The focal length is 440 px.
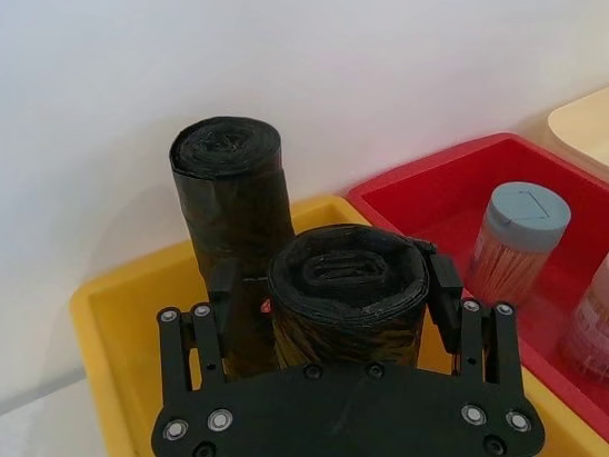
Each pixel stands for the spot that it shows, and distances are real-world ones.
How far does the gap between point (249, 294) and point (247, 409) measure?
94 mm

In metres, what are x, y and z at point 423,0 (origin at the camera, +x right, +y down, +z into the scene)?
(0.075, -0.143, 0.269)

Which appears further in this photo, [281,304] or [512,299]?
[512,299]

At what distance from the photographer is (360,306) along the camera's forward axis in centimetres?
14.0

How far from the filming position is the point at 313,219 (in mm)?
308

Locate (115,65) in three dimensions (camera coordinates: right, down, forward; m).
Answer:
(-0.082, -0.071, 0.191)

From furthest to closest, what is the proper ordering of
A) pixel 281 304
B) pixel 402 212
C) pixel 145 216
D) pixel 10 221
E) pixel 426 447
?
pixel 402 212 → pixel 145 216 → pixel 10 221 → pixel 281 304 → pixel 426 447

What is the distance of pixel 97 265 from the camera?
0.800 ft

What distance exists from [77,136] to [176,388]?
12.9 cm

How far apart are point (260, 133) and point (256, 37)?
6.5cm

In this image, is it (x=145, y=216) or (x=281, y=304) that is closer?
(x=281, y=304)

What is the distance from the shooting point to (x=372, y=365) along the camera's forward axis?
0.12 meters

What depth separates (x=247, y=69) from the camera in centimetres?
22.8

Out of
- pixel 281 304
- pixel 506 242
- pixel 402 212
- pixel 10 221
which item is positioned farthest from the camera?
pixel 402 212

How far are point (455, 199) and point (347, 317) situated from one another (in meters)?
0.28

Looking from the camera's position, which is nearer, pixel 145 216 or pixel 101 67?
pixel 101 67

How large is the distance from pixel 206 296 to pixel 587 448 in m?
0.21

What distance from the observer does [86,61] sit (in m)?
0.18

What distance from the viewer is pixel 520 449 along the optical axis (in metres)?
0.10

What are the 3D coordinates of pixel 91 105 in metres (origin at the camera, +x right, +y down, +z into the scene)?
(-0.094, -0.054, 0.195)

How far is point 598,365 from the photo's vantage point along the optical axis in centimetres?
25.9

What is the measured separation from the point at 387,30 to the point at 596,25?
0.841ft

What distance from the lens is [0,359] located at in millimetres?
247
